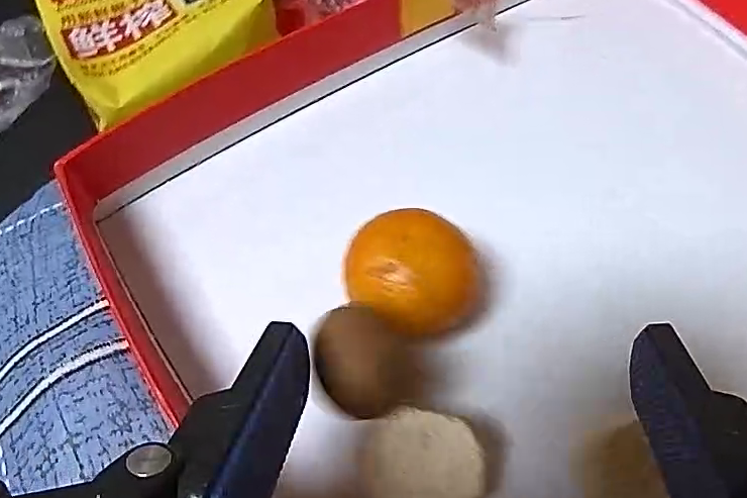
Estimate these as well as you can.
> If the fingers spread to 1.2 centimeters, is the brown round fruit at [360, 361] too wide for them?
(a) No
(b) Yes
(b)
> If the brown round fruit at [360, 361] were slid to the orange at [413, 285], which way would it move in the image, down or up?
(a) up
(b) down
(a)
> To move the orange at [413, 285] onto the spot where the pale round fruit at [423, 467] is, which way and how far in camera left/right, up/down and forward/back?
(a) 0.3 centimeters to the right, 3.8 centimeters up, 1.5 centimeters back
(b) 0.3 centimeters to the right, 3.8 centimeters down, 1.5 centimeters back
(b)
